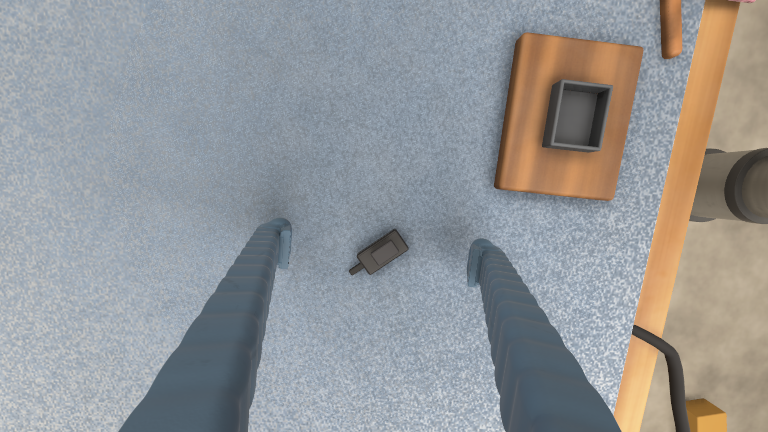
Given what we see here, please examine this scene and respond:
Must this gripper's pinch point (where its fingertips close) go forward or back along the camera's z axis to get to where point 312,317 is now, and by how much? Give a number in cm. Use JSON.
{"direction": "forward", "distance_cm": 4.0}

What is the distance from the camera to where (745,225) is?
1.085m

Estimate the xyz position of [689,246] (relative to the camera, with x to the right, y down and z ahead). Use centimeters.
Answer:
(122.7, 12.3, 109.1)

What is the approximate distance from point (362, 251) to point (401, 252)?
46mm

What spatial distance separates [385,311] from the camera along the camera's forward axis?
0.341 m

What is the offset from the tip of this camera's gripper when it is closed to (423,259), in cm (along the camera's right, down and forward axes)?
(5.2, 1.7, 3.3)

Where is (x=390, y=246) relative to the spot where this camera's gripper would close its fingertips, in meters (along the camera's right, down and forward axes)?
(0.011, -0.001, 0.011)

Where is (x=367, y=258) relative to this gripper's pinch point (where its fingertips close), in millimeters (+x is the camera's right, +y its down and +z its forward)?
(-16, 14, 21)

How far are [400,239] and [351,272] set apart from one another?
2.83 inches

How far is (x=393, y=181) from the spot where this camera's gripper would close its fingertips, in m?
0.082

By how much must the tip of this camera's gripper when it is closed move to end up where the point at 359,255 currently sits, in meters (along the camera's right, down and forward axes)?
(-0.025, 0.010, 0.020)

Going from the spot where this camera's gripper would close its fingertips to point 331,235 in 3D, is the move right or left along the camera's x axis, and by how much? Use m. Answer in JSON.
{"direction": "left", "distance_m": 0.060}

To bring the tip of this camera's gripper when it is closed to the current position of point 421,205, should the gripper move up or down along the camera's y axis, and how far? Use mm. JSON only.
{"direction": "up", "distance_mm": 49}

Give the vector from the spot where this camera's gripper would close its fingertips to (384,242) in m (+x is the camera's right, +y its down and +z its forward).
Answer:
(0.004, -0.005, 0.019)

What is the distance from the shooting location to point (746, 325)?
1135 mm

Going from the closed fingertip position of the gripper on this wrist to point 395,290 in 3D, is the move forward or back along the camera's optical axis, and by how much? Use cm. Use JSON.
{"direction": "forward", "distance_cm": 3.7}

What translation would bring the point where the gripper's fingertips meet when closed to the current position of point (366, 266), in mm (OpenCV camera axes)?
(-17, 23, 22)

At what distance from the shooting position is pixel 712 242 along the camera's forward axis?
3.580 ft

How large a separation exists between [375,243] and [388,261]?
27 mm

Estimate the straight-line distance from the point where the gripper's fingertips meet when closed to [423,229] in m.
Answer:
0.063
